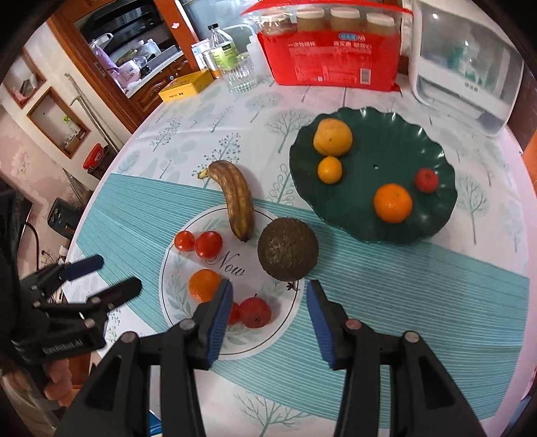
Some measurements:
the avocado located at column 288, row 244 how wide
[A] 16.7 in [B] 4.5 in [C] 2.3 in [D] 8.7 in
C

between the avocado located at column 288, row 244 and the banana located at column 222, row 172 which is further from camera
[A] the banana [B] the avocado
A

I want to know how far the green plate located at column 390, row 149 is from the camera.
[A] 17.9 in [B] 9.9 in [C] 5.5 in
B

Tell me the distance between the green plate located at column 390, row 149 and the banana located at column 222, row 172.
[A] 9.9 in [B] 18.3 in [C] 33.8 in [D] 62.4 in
A

